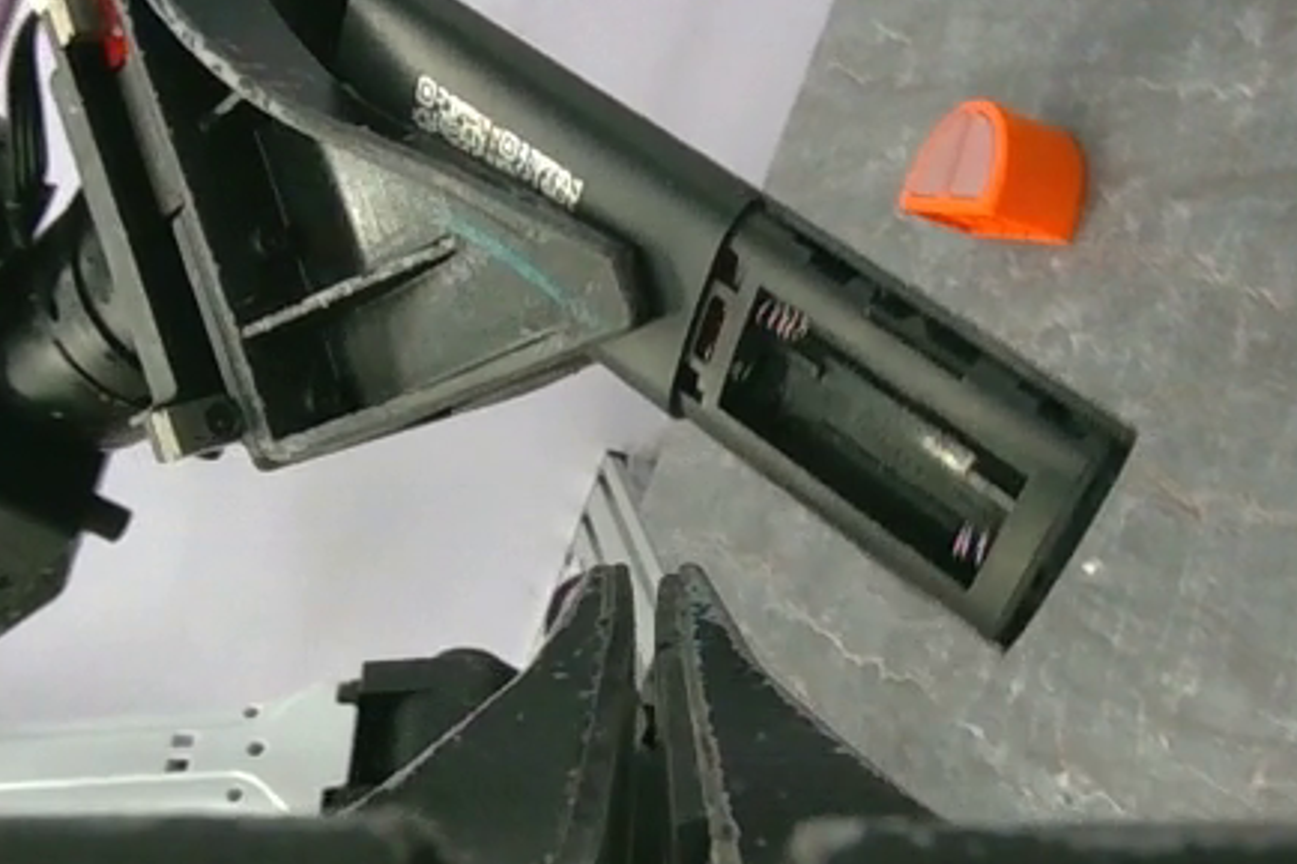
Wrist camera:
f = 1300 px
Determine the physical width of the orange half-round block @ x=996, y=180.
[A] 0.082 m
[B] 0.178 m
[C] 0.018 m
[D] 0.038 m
D
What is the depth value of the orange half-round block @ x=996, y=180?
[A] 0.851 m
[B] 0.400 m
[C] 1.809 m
B
